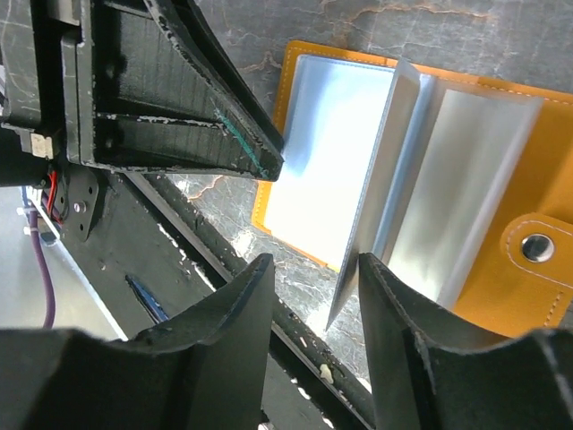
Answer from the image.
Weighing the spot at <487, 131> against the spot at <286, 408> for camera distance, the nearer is the spot at <487, 131>.
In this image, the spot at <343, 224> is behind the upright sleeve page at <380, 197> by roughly 3.5 centimetres.
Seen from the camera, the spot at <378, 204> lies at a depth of 14.9 centimetres.
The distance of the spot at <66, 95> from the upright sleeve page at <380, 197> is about 12.3 centimetres.
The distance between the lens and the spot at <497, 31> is 14.1 centimetres.
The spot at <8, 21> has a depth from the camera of 12.9 centimetres.
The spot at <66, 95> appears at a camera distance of 14.9 centimetres.
